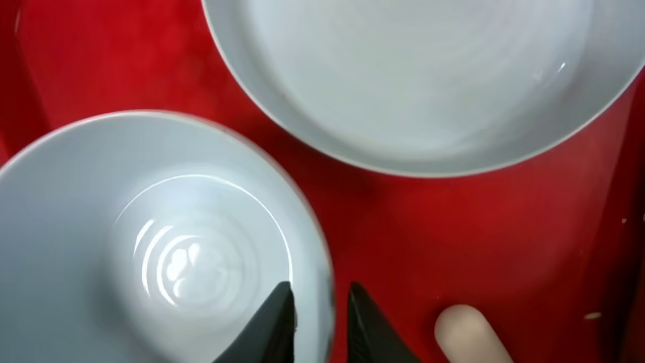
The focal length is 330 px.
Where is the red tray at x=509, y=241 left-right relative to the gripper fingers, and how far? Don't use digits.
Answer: Right: eight centimetres.
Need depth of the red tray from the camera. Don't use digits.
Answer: Fourteen centimetres.
